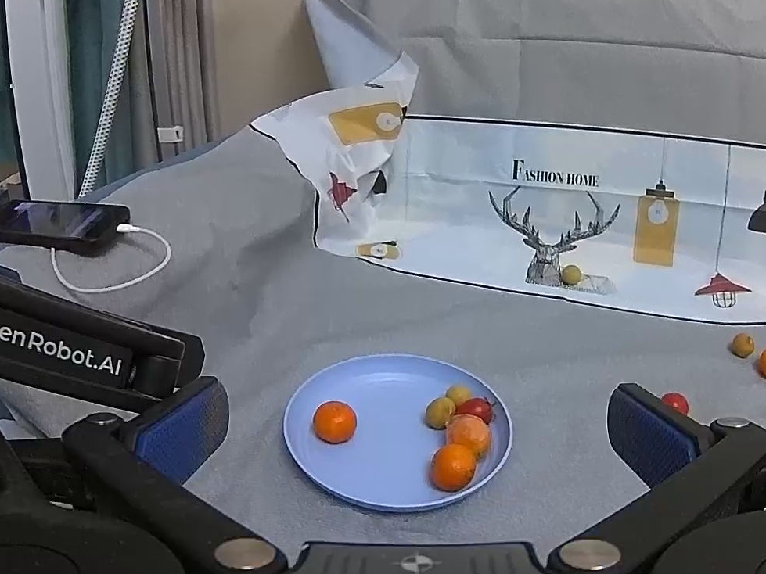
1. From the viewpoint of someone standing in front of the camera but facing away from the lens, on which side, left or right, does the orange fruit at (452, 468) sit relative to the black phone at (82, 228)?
Right.
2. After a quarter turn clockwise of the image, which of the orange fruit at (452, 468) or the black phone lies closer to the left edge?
The orange fruit.
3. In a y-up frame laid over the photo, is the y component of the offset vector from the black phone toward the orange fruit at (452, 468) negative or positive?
Negative.
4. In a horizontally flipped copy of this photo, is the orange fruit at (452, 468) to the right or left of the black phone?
Left.
